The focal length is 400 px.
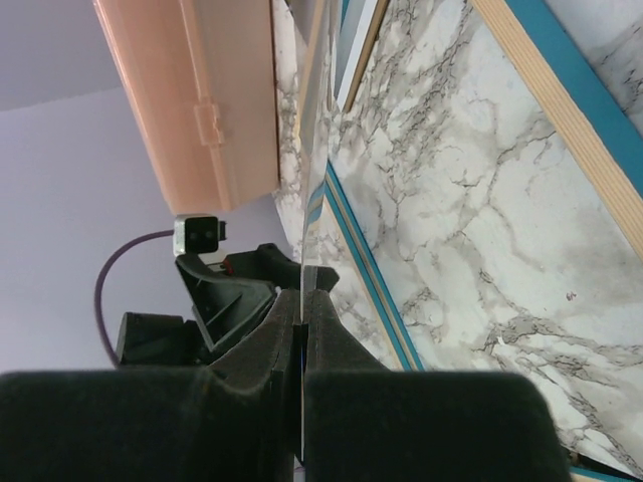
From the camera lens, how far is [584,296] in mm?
215

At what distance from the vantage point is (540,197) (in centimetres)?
22.3

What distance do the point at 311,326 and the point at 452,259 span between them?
0.246m

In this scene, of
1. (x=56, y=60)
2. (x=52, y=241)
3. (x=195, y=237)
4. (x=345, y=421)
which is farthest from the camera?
(x=52, y=241)

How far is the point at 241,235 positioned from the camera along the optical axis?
91.8 centimetres

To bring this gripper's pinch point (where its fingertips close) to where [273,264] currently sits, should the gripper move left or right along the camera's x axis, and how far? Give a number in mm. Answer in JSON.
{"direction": "left", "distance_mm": 46}

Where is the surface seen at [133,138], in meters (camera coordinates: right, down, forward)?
(-0.433, -0.238, 0.888)

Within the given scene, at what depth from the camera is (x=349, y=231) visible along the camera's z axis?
1.648 feet

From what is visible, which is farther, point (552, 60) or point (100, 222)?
point (100, 222)

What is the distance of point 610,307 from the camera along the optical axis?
202 millimetres

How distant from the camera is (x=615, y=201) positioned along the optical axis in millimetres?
162

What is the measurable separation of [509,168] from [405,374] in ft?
0.775

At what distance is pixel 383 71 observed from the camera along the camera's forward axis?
1.092 feet

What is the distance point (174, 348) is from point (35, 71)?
2.265ft

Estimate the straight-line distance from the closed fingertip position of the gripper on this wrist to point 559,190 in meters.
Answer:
0.153

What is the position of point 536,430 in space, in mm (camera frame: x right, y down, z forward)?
(16, 14, 30)

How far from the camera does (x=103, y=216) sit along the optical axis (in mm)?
849

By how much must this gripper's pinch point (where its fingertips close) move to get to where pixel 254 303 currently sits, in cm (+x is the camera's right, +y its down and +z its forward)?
(-5.0, 2.9, 17.0)

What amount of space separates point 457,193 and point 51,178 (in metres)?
0.878

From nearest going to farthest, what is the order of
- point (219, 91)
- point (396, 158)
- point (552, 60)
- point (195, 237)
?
1. point (552, 60)
2. point (396, 158)
3. point (195, 237)
4. point (219, 91)

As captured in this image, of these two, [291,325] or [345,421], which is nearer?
[345,421]

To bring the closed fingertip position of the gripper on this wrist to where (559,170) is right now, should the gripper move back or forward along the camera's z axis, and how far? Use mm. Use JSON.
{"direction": "forward", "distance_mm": 58}

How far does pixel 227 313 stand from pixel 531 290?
23.6 cm

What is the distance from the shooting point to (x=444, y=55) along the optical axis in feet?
0.851

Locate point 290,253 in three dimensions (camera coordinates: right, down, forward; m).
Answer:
(-0.078, 0.024, 0.929)

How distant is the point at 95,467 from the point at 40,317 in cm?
95.6

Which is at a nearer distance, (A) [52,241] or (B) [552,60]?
(B) [552,60]
